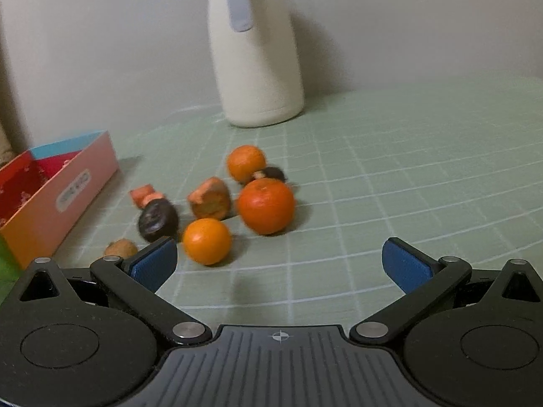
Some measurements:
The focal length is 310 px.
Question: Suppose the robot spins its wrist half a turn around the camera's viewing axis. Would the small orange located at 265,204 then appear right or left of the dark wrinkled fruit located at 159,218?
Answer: left

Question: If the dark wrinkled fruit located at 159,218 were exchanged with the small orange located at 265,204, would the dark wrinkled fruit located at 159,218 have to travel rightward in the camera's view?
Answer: yes

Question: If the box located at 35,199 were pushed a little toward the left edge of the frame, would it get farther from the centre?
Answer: yes

